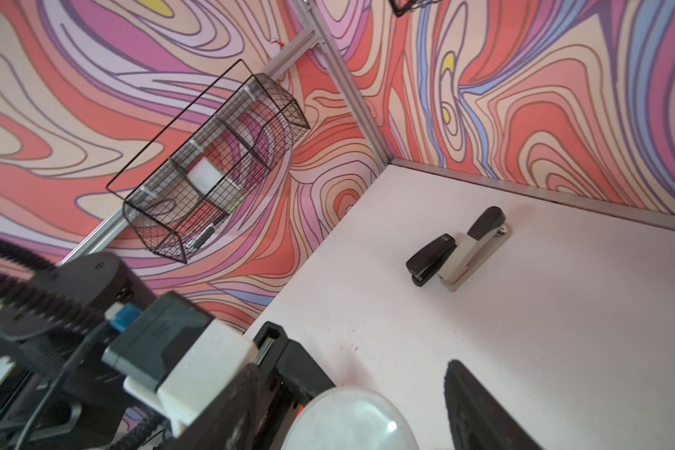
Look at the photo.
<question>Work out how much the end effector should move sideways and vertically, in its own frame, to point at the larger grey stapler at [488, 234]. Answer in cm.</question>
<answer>Right by 22.5 cm, down by 11.7 cm.</answer>
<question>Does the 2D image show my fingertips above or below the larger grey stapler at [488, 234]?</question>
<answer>Below.</answer>
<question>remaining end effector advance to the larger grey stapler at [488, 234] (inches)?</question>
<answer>12.9 in.</answer>
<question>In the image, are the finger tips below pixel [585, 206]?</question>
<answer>Yes.</answer>
